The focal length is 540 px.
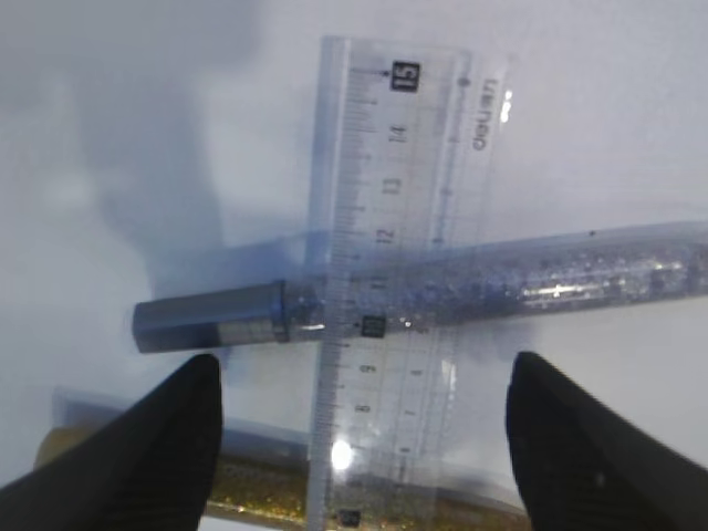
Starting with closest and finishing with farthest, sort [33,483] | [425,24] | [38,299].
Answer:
1. [33,483]
2. [425,24]
3. [38,299]

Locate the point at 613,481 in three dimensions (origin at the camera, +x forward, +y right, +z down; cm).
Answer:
(7.6, 3.6, 3.2)

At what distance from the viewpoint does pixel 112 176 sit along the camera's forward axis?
116 millimetres

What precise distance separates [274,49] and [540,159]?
0.059m

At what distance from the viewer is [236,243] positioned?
0.121 meters

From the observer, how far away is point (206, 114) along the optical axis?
0.111 meters

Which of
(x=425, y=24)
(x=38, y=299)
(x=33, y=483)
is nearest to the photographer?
(x=33, y=483)

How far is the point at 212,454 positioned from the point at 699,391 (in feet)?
0.376

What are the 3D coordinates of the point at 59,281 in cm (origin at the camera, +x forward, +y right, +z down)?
(12.3, -6.6, 0.8)

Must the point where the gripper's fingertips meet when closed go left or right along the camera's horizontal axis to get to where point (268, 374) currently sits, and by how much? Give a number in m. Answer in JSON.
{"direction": "left", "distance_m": 0.023}

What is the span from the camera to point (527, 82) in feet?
0.359

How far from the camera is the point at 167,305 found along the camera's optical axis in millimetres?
119

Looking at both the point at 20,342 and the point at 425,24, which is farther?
the point at 20,342

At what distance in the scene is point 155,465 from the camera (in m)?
0.084

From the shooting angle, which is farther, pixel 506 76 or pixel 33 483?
pixel 506 76

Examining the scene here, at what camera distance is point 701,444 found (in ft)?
0.452

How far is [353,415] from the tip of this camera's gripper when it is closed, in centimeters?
1.4

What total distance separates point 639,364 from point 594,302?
2.8 centimetres

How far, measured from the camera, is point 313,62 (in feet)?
0.355

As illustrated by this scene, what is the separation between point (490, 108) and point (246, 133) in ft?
0.164

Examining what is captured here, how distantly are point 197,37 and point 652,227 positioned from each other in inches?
3.99

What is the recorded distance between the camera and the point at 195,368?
10.8 cm

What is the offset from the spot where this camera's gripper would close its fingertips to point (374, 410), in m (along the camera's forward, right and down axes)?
(0.011, 0.003, 0.008)

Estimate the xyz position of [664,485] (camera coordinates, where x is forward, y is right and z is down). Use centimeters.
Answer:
(7.2, 4.0, 3.1)

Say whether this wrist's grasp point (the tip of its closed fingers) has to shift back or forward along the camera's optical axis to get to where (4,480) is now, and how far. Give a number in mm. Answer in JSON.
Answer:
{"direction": "forward", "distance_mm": 20}

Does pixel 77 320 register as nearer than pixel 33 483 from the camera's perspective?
No

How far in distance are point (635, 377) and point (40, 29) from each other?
0.150 meters
